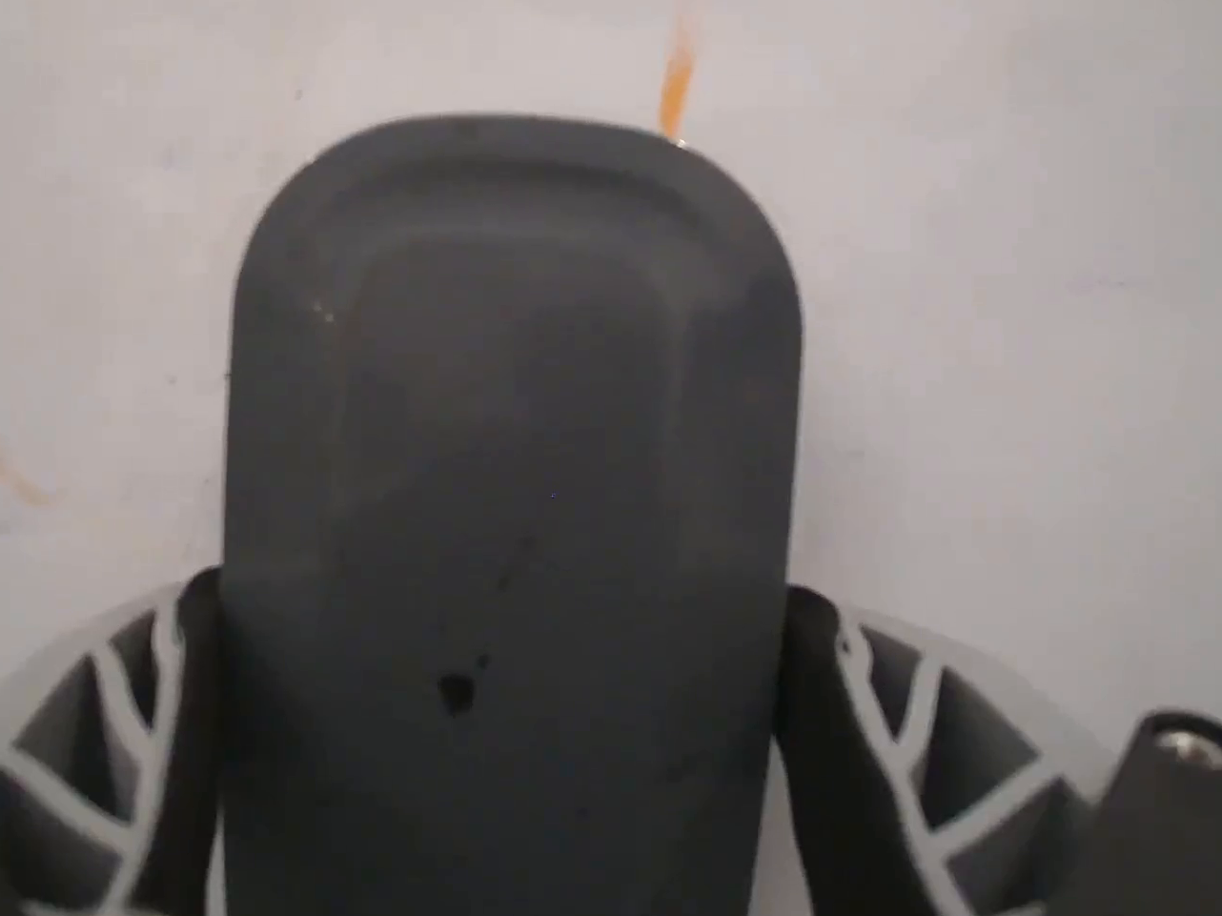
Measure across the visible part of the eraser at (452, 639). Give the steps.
Physical size ≈ 5.9 cm
Opposite edges: (221, 624), (778, 661)
Apparent size = sqrt((778 - 221)^2 + (661 - 624)^2) = 558 px
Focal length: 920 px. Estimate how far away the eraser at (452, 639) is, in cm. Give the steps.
Distance = focal length * physical size / apparent size = 920 * 5.9 / 558 = 9.7 cm
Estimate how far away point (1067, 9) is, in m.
0.11
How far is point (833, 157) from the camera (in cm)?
11.1
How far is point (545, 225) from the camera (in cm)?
9.2
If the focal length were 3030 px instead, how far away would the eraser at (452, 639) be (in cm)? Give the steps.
Distance = focal length * physical size / apparent size = 3030 * 5.9 / 558 = 32.0 cm
